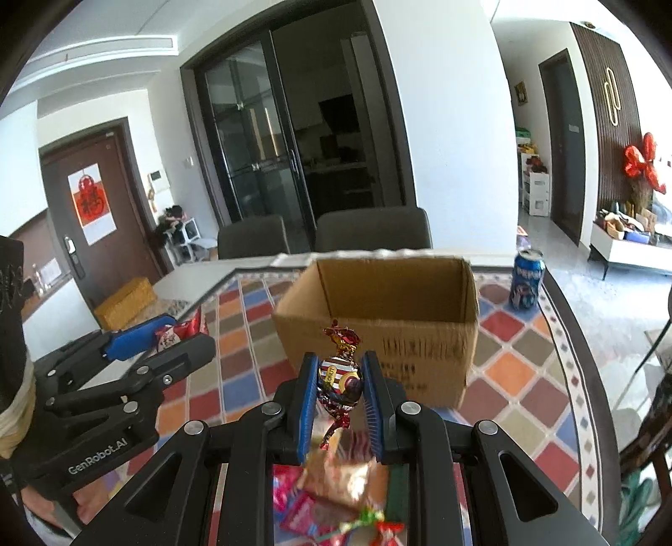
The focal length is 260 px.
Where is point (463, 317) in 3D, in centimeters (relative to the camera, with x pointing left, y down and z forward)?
(-17.4, 4.0, 33.3)

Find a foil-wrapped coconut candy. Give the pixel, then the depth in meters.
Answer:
(341,378), 0.107 meters

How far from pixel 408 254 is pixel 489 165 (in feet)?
2.918

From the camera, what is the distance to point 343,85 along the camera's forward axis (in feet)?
4.733

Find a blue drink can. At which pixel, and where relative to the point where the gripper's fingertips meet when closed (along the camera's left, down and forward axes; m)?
(526,279), offset (-0.325, -0.055, 0.240)

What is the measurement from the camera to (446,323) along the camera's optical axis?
0.380 m

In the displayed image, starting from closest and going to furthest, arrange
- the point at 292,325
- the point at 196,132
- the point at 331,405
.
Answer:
the point at 331,405 → the point at 292,325 → the point at 196,132

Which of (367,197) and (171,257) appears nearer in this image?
(171,257)

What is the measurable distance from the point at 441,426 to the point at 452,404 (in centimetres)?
26.0

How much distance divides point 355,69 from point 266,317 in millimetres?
1577

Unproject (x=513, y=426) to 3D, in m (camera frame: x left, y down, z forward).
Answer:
(-0.218, 0.173, 0.237)

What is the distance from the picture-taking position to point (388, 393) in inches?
3.33

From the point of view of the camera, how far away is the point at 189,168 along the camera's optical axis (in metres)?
1.718

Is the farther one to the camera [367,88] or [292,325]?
[367,88]

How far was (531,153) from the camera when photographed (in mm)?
2408

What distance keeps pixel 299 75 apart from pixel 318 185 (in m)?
1.449

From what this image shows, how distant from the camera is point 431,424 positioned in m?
0.067

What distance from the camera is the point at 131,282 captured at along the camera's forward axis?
80.1 centimetres

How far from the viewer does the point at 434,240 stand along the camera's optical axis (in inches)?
55.50
